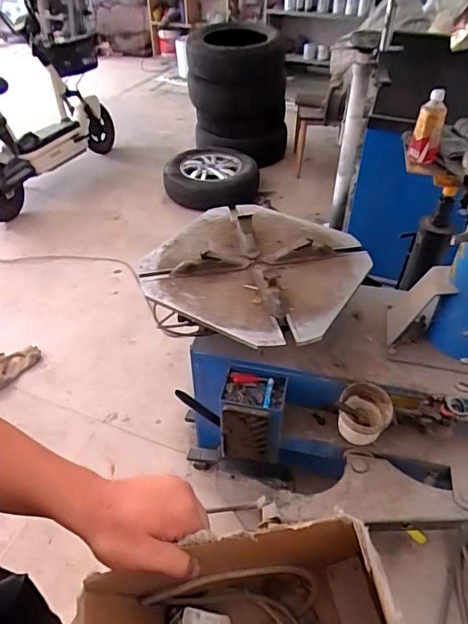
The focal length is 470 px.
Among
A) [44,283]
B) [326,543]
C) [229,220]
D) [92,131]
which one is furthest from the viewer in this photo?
[92,131]

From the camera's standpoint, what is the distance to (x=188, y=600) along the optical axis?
0.520 metres

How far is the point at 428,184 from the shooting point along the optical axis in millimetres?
1500

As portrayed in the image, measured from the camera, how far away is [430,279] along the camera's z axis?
1171 millimetres

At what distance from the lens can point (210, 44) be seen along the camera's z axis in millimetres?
2103

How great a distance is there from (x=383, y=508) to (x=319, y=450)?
200 millimetres

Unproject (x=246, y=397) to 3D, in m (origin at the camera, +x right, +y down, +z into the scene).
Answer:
(0.031, 0.212, 1.155)

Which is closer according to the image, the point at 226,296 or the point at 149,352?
the point at 226,296

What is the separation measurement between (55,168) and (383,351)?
1885mm

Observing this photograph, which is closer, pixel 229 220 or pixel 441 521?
pixel 441 521

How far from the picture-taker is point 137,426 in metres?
1.568

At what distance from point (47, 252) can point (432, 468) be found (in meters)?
1.806

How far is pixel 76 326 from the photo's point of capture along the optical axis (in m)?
1.870

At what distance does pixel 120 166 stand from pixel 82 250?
0.675 m

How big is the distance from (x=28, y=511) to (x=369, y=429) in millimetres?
811

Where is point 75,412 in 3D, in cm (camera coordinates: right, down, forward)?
(-54.7, 34.8, 161.7)

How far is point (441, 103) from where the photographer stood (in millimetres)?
1152

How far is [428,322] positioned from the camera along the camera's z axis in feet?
3.893

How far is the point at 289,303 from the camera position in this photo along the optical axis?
1.102 meters

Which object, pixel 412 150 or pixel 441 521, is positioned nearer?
pixel 441 521

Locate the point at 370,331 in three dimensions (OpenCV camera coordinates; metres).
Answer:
(0.360, 0.051, 1.237)

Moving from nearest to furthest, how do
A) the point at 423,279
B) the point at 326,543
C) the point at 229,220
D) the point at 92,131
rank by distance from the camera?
1. the point at 326,543
2. the point at 423,279
3. the point at 229,220
4. the point at 92,131

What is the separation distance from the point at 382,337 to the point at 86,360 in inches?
42.90
